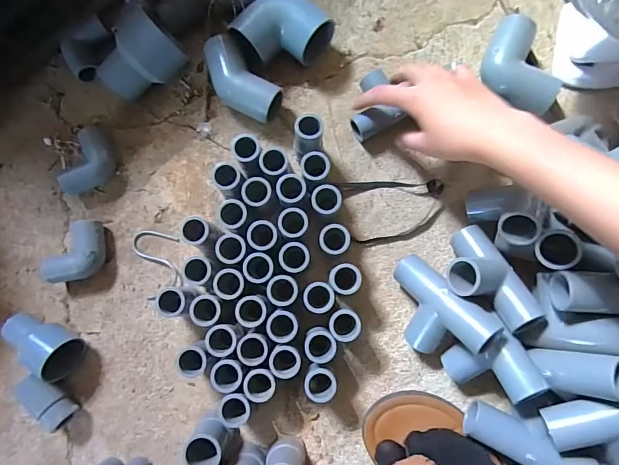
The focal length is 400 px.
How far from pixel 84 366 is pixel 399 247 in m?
0.349

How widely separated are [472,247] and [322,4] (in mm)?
323

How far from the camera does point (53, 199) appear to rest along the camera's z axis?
43.9 centimetres

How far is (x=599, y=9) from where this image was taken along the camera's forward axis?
327 millimetres

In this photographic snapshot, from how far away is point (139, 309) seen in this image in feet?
1.363

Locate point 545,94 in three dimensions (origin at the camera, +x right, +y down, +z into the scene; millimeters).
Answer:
(240, -140, 401)

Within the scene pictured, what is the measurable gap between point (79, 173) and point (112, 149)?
0.043 metres

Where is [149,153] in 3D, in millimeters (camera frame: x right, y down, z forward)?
(-177, -87, 438)

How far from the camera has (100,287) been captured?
0.422 meters

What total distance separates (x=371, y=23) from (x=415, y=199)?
0.212 metres

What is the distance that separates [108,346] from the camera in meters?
0.413

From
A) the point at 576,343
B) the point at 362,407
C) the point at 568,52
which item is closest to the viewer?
the point at 576,343

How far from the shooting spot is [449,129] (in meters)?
0.324

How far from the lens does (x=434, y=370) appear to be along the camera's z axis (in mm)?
400

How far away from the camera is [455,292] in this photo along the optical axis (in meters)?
0.352

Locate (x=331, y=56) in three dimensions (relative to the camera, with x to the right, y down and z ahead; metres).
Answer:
(0.025, -0.200, 0.449)

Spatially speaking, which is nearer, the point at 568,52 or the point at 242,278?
the point at 242,278

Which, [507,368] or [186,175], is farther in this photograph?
[186,175]

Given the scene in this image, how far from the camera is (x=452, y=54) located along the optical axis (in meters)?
0.446

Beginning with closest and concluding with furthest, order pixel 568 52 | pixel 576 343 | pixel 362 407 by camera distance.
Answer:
pixel 576 343, pixel 362 407, pixel 568 52

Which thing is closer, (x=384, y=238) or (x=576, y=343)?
(x=576, y=343)

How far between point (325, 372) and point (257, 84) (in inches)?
11.57

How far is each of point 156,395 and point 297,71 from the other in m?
0.378
